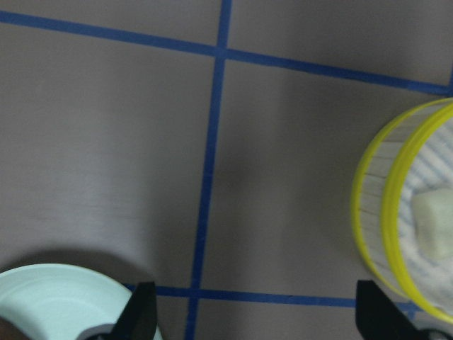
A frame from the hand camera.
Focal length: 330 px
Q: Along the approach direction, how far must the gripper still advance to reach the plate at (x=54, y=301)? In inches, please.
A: 5.8 in
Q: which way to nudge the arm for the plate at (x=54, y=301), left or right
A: left
